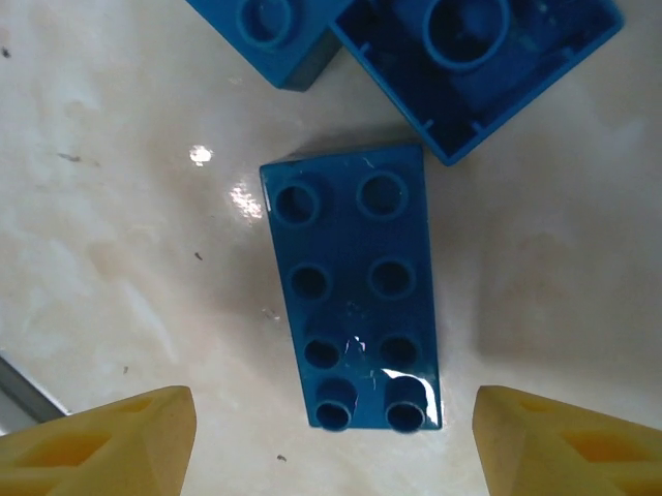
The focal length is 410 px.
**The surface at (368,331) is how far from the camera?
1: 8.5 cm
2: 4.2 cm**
1

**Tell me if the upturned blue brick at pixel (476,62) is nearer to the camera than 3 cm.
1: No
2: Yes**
1

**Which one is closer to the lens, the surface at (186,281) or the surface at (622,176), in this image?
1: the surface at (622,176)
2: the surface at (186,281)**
1

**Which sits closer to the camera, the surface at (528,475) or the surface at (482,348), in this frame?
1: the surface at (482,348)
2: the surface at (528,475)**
2

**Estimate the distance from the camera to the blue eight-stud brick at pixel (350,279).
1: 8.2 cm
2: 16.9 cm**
1

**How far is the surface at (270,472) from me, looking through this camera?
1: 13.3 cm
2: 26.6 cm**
1

